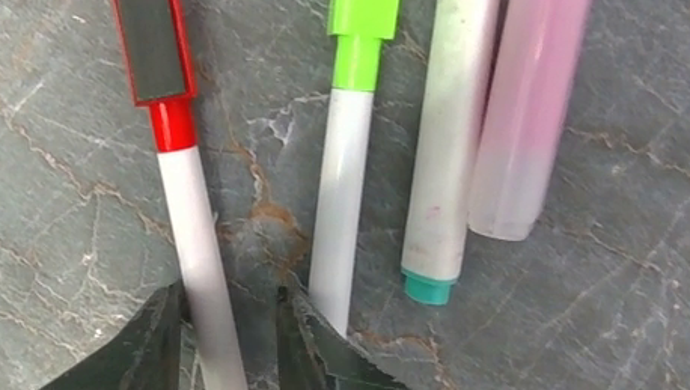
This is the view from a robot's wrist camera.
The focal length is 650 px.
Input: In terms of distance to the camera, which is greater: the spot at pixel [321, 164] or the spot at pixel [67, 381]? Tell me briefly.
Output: The spot at pixel [321, 164] is deeper.
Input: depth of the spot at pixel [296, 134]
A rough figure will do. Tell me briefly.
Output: Around 148 mm.
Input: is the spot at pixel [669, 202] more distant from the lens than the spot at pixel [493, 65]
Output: yep
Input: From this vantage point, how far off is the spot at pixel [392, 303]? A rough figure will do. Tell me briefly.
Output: Somewhere near 159 mm.
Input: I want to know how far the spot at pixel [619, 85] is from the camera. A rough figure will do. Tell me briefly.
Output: It's about 159 mm away.
